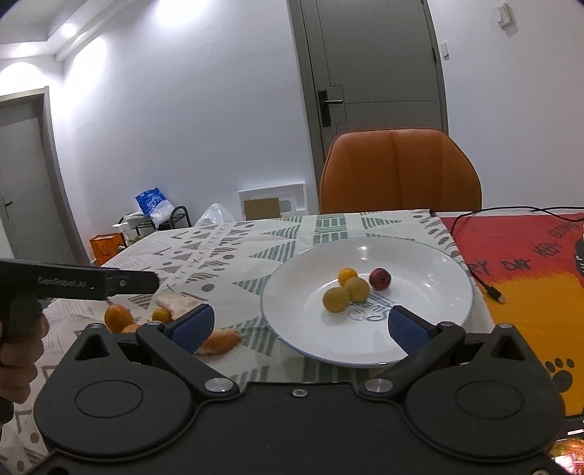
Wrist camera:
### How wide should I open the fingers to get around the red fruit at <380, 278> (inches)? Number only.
1.0

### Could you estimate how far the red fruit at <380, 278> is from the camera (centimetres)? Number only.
28.1

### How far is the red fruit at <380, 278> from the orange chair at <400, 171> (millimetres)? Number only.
563

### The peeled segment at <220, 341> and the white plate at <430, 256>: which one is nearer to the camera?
peeled segment

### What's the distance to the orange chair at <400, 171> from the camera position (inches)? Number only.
29.3

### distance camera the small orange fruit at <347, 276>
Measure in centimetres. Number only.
29.7

